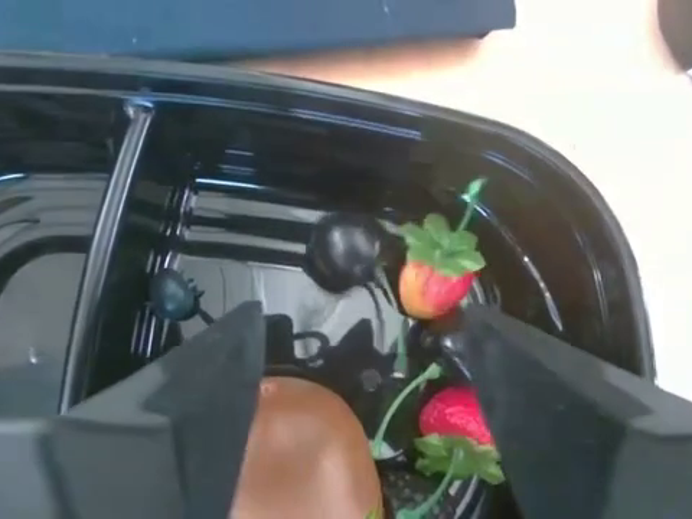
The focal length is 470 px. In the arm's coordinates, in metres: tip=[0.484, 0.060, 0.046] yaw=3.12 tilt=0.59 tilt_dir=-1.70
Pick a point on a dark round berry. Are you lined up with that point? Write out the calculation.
Dark round berry: pixel (345, 250)
Spot straight below the gripper: (337, 347)
Error right in the picture ≈ -0.001 m
Error up in the picture ≈ 0.027 m
Picture right, in the arm's axes = (cos(yaw), sin(yaw)) = (cos(3.12), sin(3.12)) = (-1.000, 0.022)
Picture up, in the arm's axes = (-sin(yaw), cos(yaw)) = (-0.022, -1.000)
Move = error right * picture right + error up * picture up = -0.001 * (-1.000, 0.022) + 0.027 * (-0.022, -1.000) = (0.000, -0.027) m
Target = tip + move = (0.484, 0.060) + (0.000, -0.027) = (0.484, 0.033) m
Length of the move = sqrt(0.000^2 + (-0.027)^2) = 0.027 m
Lined up (within 0.02 m)? 0.027 >= 0.02, so no
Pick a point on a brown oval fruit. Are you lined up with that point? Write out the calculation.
Brown oval fruit: pixel (304, 454)
Spot straight below the gripper: (337, 347)
Error right in the picture ≈ -0.012 m
Error up in the picture ≈ -0.026 m
Picture right, in the arm's axes = (cos(yaw), sin(yaw)) = (cos(3.12), sin(3.12)) = (-1.000, 0.022)
Picture up, in the arm's axes = (-sin(yaw), cos(yaw)) = (-0.022, -1.000)
Move = error right * picture right + error up * picture up = -0.012 * (-1.000, 0.022) + (-0.026) * (-0.022, -1.000) = (0.013, 0.026) m
Target = tip + move = (0.484, 0.060) + (0.013, 0.026) = (0.497, 0.086) m
Length of the move = sqrt(0.013^2 + 0.026^2) = 0.029 m
Lined up (within 0.02 m)? 0.029 >= 0.02, so no
